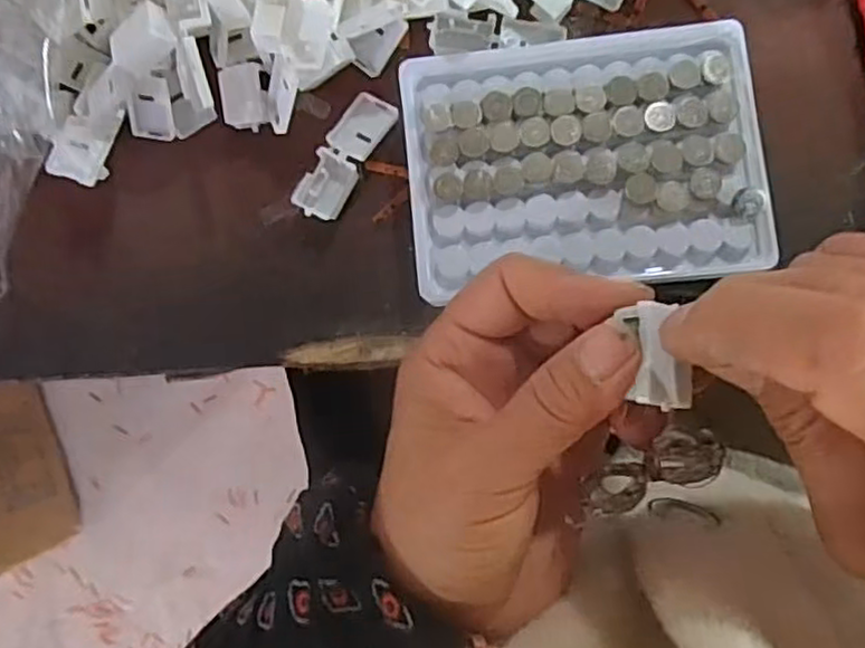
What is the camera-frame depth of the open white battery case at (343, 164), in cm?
31.4
